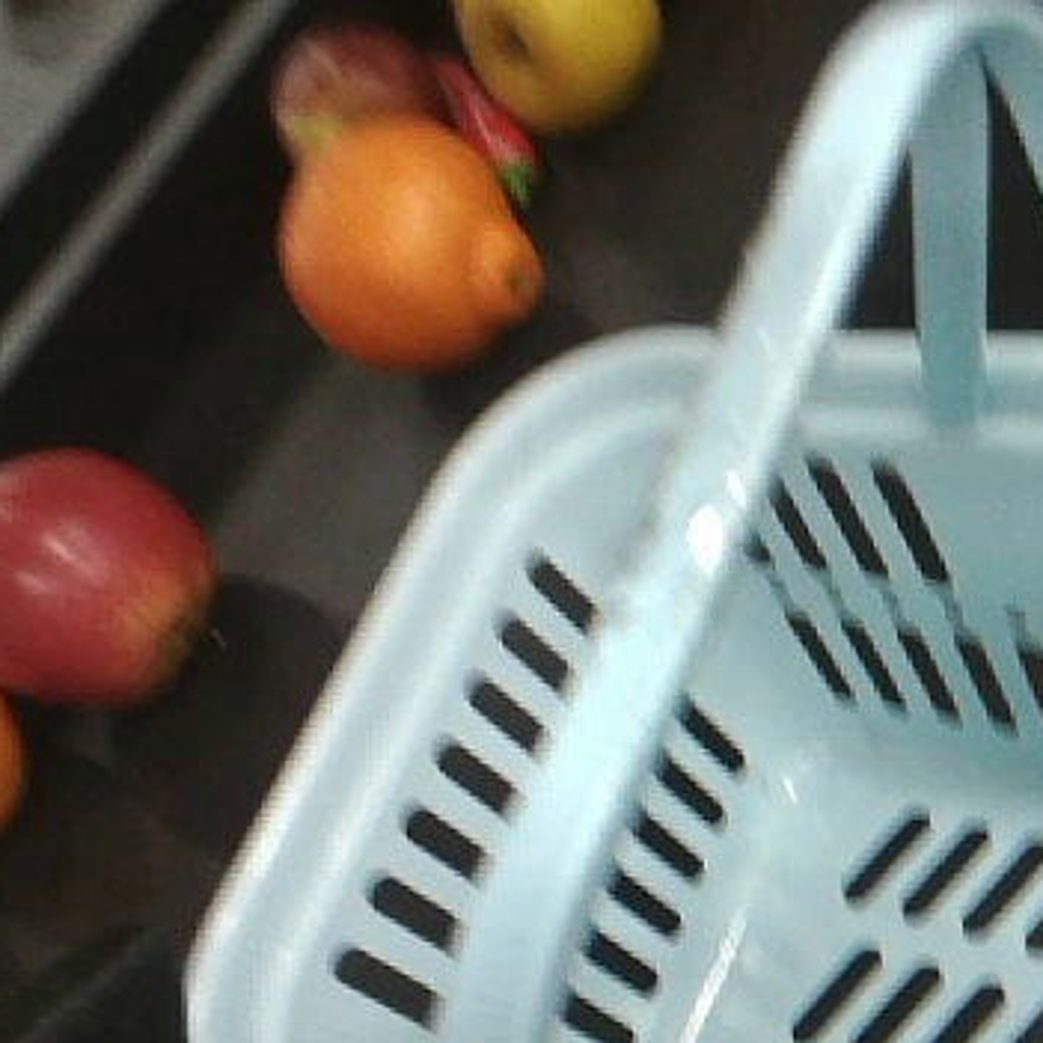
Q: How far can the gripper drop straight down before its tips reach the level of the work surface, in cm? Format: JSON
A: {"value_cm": 24.5}
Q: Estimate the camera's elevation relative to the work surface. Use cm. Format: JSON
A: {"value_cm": 35.0}
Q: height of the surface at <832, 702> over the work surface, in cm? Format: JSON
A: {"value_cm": 2.5}
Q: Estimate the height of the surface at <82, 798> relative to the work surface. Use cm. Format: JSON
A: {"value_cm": 0.0}
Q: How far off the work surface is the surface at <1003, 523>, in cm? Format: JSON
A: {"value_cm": 11.0}
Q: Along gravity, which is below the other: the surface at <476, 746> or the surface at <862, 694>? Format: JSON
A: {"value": "surface at <862, 694>"}
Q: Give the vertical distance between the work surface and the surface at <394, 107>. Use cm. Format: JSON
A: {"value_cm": 5.9}
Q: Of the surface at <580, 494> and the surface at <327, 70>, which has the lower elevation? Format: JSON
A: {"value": "surface at <327, 70>"}
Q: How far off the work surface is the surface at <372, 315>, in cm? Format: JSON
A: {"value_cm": 6.0}
